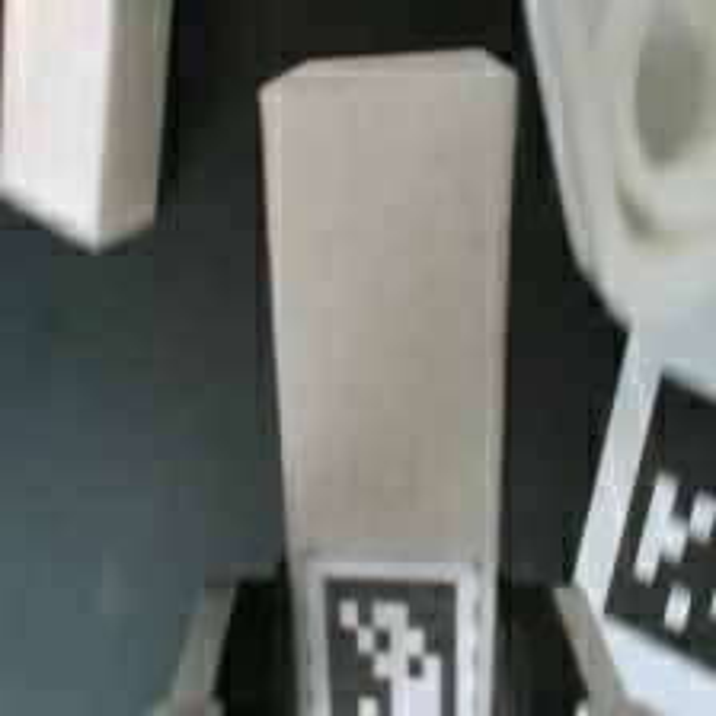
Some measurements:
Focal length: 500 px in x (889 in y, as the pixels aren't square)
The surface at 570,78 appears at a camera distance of 0.142 m.
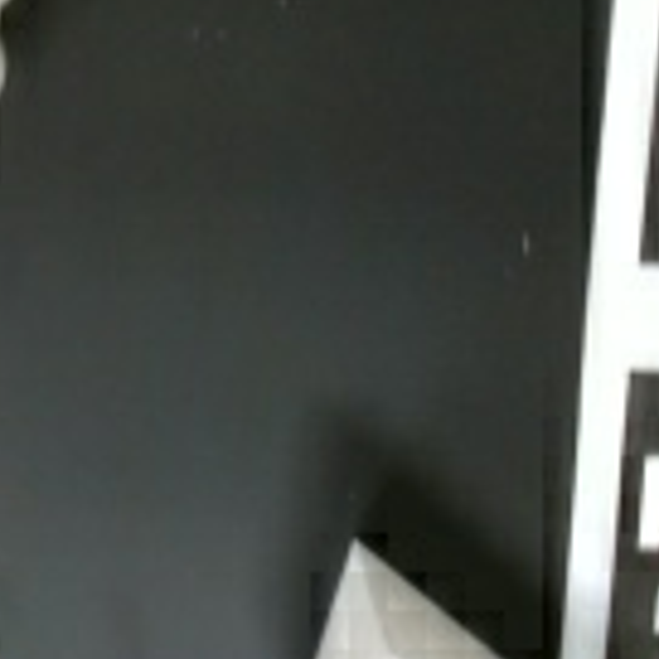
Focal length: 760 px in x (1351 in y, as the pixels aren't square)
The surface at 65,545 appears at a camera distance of 0.159 m.
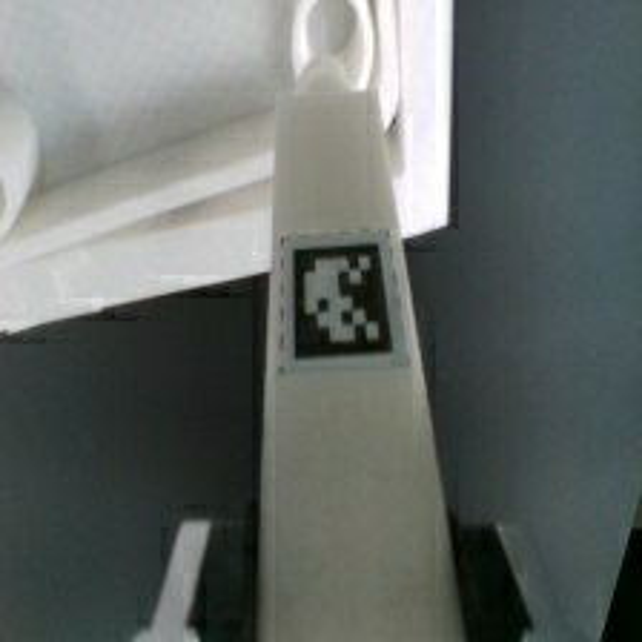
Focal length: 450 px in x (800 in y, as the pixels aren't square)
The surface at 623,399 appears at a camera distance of 0.298 m.
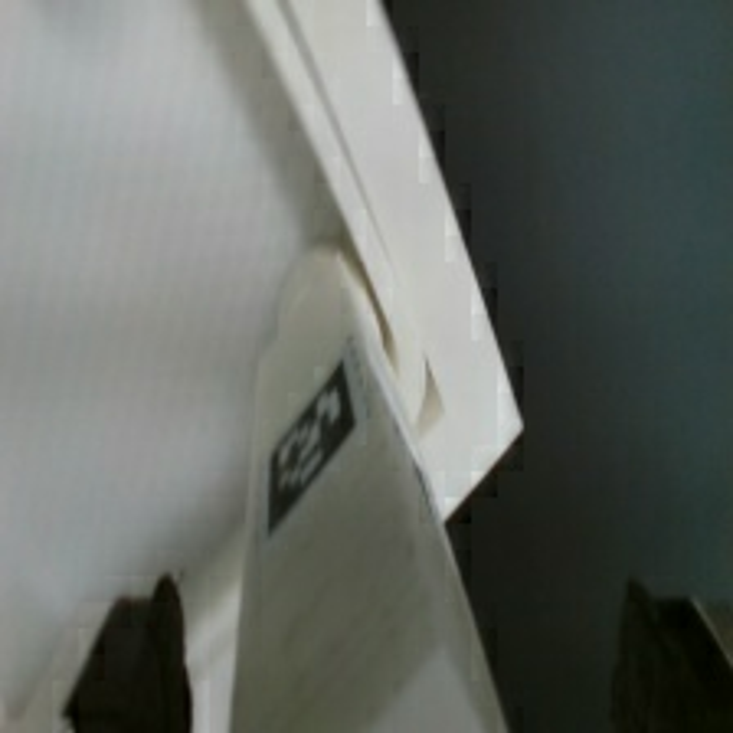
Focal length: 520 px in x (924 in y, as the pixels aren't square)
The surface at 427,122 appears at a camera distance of 0.177 m.
